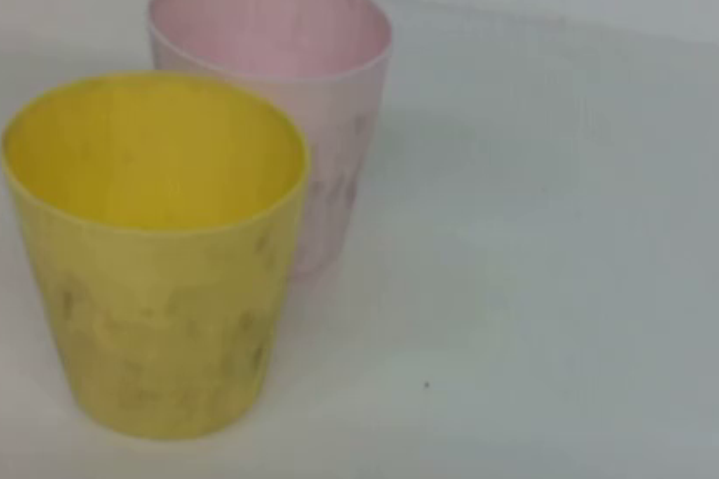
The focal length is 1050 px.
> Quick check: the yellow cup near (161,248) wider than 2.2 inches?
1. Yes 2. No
1
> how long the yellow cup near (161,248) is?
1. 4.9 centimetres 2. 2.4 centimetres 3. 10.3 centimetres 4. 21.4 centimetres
3
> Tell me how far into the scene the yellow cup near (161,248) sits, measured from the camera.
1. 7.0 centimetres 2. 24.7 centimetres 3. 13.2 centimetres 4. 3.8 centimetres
2
